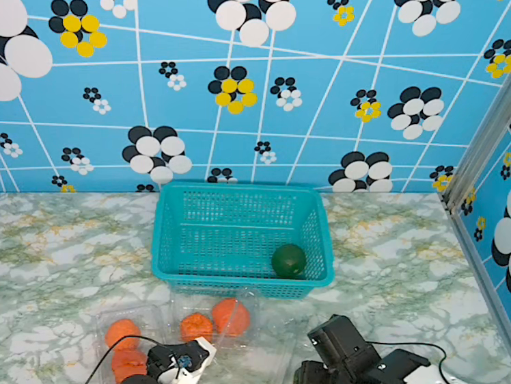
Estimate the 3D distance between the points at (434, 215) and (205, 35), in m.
0.689
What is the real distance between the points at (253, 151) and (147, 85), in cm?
29.5
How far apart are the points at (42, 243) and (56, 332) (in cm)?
23.9
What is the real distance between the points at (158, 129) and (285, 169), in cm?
32.6
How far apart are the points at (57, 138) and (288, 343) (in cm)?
67.6
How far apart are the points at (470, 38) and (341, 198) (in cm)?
41.9
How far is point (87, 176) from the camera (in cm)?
122.6
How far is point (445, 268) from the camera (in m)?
1.097
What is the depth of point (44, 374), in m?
0.941
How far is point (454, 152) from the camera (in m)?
1.166
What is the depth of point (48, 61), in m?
0.997
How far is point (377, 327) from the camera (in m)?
1.006
